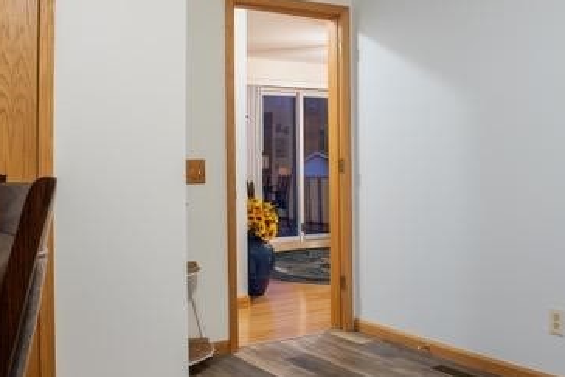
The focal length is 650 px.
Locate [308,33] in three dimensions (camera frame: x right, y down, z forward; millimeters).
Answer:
(266, -1597, 6598)

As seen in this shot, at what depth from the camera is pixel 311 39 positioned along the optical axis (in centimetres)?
698

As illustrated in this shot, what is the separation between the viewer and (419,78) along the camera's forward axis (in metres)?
3.73

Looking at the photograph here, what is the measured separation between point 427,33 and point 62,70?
6.65 feet

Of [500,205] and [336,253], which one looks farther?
[336,253]

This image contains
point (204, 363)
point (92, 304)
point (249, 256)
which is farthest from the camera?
point (249, 256)

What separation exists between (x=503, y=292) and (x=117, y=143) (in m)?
2.01

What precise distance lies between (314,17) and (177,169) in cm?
175

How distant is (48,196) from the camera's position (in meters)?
0.72

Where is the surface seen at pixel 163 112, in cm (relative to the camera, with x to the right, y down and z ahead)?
(-53, -34, 294)

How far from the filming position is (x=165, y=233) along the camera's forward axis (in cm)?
297

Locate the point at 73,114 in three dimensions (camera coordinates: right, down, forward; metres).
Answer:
(-0.87, -0.31, 2.77)

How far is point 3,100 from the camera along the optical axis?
2666 mm

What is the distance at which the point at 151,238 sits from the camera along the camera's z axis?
9.64 ft

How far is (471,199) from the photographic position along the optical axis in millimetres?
3420

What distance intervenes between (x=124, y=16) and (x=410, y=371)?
2.24 metres

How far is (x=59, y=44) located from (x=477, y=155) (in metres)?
2.10

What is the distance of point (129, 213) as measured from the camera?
2.89m

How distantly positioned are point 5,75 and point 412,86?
2.19 metres

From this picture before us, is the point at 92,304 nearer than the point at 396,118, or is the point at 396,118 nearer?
the point at 92,304

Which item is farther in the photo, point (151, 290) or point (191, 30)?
point (191, 30)

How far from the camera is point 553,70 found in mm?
2969

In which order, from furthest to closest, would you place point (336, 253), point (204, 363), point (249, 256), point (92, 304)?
point (249, 256)
point (336, 253)
point (204, 363)
point (92, 304)
